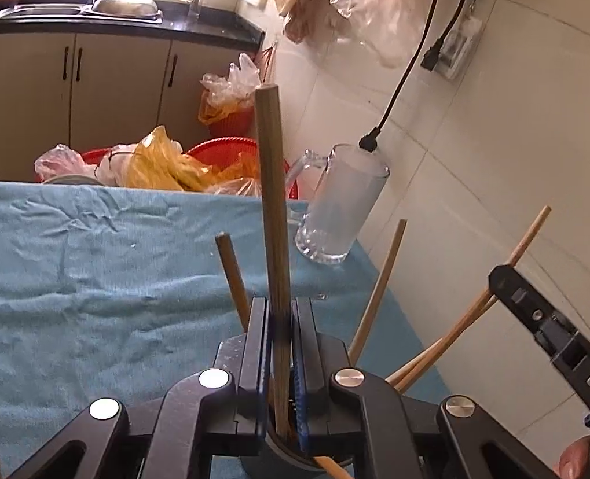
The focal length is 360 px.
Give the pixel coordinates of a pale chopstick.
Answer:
[524, 238]

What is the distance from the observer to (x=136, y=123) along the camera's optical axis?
1.263m

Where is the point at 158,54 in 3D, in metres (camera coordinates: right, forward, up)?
(-0.497, 1.108, 0.676)

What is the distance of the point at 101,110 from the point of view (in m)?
1.164

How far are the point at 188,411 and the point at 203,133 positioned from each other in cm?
145.7

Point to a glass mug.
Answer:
(342, 207)

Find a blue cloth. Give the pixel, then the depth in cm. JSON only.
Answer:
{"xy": [24, 282], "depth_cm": 29.5}

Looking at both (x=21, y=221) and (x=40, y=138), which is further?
(x=40, y=138)

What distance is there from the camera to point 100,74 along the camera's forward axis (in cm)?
107.0

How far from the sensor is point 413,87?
1.913ft

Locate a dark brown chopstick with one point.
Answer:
(270, 190)

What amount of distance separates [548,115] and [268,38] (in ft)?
3.543

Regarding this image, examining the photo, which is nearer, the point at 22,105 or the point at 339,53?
the point at 339,53

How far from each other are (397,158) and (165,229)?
0.432 meters

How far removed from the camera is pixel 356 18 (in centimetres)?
53.3

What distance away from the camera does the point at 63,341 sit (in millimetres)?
275

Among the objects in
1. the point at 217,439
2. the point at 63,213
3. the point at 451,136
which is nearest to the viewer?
the point at 217,439

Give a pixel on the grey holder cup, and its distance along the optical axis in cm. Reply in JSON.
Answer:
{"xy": [278, 467], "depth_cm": 21.4}

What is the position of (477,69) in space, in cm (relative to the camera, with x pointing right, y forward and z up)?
(29.0, 45.9, 26.2)

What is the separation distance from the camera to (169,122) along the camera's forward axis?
1.313 metres

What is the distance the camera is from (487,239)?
1.550 ft

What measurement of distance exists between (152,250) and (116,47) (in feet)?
3.437
